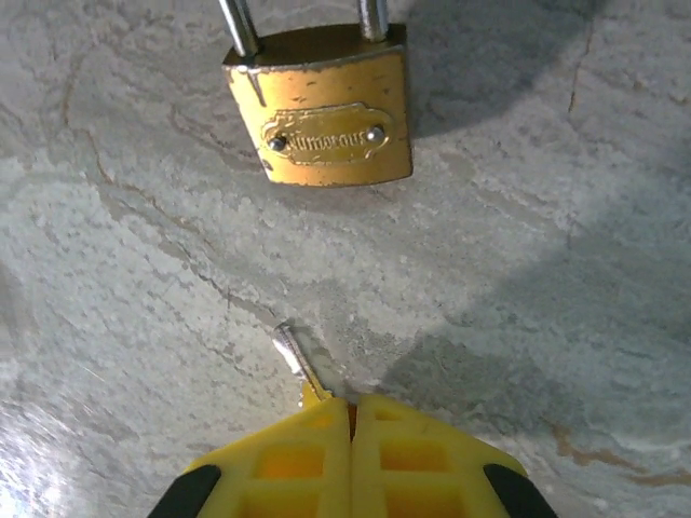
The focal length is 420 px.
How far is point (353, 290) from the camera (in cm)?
9.3
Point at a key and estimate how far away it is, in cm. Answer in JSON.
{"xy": [294, 354], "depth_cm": 9.7}
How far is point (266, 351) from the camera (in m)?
0.10
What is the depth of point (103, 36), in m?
0.10
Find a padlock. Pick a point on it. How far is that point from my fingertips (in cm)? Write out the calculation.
Where the fingertips would meet: pixel (351, 419), depth ≈ 9.3 cm
Padlock: pixel (325, 108), depth ≈ 6.9 cm
Forward = object depth - fingertip depth = 6.9 - 9.3 = -2.4 cm
Right of the fingertips ≈ -0.5 cm
Down from the fingertips ≈ -6.0 cm
Distance = sqrt(forward^2 + right^2 + down^2) = sqrt((-2.4)^2 + (-0.5)^2 + (-6.0)^2) = 6.5 cm
